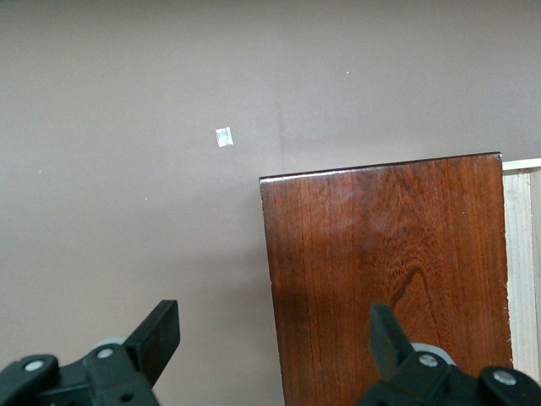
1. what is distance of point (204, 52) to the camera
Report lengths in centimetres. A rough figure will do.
About 54 centimetres
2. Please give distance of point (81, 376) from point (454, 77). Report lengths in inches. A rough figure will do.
About 25 inches
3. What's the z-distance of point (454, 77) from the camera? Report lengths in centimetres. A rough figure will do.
About 54 centimetres
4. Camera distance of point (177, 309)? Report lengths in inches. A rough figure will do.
About 6 inches
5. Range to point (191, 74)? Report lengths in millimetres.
About 539 millimetres
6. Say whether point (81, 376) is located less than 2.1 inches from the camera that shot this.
No
